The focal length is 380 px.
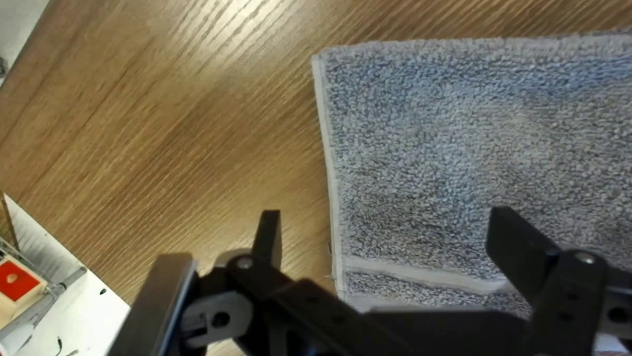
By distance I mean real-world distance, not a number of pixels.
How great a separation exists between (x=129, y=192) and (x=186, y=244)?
54 mm

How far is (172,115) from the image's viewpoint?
24.7 centimetres

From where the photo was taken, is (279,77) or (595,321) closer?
(595,321)

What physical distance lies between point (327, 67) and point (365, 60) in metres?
0.018

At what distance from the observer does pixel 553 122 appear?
0.173 metres

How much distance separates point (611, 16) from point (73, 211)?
356mm

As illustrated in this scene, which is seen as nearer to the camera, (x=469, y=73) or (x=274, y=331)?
(x=274, y=331)

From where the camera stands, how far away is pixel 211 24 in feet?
0.725

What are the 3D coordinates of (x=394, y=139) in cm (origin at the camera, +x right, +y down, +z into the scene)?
(4.1, -2.0, 19.9)

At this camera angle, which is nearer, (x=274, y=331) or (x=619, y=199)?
(x=274, y=331)

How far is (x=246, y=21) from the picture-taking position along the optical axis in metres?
0.216

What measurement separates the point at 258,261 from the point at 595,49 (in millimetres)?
160

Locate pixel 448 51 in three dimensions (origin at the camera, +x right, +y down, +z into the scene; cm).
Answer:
(6.0, -5.8, 17.4)

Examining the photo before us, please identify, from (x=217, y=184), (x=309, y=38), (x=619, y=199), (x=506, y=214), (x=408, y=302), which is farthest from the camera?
(x=217, y=184)

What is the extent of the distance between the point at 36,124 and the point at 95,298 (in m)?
1.239

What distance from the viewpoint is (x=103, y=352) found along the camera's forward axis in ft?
4.596

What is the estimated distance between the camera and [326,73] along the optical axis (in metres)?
0.189

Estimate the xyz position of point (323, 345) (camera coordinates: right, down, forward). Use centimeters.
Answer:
(0.2, 3.4, 7.8)

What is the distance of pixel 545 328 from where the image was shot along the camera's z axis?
0.078m

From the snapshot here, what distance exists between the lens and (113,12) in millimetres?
231

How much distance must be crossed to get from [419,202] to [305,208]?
0.076m

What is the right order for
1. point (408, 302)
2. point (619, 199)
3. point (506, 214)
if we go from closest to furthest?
point (506, 214) → point (619, 199) → point (408, 302)

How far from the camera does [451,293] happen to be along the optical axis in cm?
22.5
